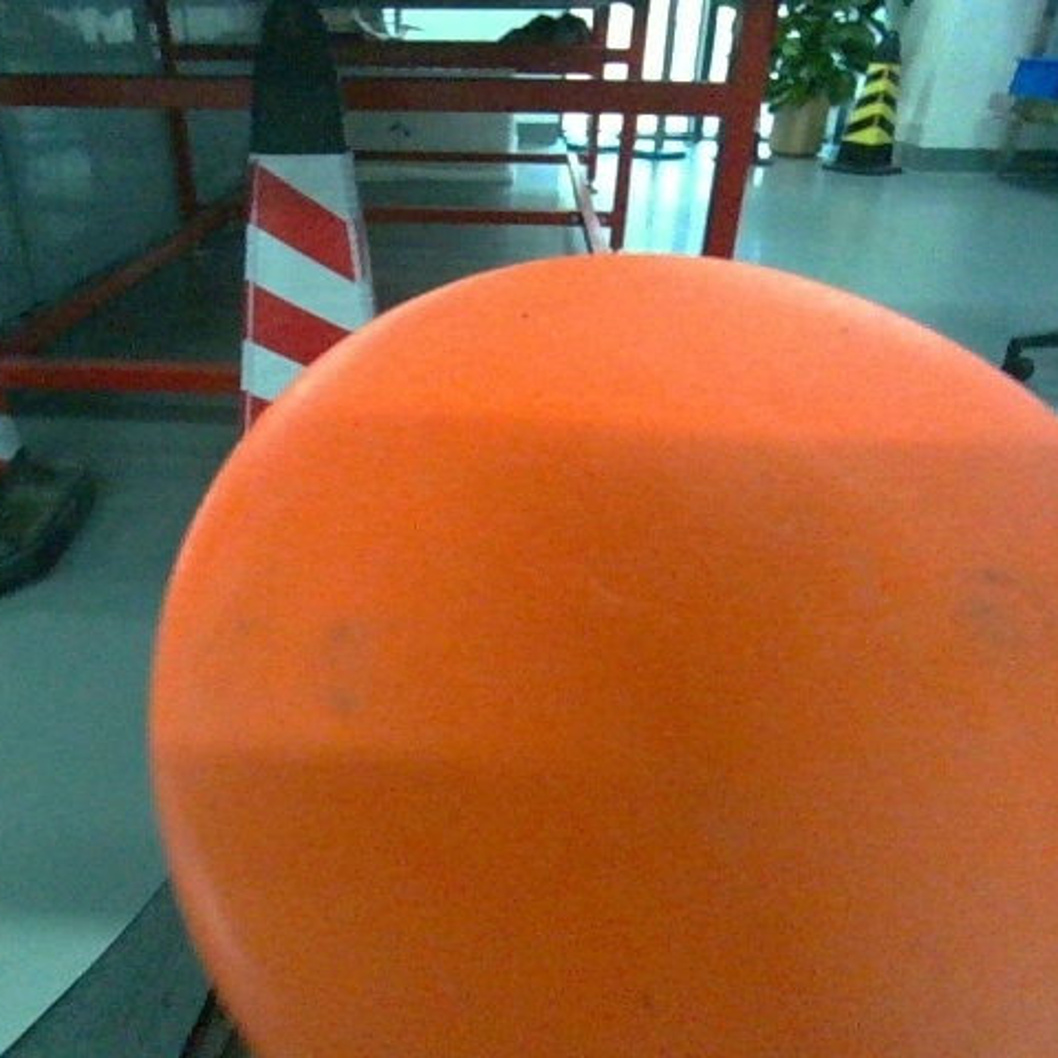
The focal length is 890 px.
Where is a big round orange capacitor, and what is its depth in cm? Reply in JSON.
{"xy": [651, 671], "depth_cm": 6.4}
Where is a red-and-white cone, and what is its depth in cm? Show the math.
Position in the image: (307, 296)
Opposite edges: (249, 212), (362, 216)
Size in pixels = √((362 − 249)² + (216 − 212)²) = 113 px
True size ≈ 12.5 cm
Depth = focal length × true size / size in pixels = 890 × 12.5 / 113 = 98.5 cm
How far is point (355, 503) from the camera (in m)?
0.072
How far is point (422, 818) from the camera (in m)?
0.064
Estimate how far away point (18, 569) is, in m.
1.125
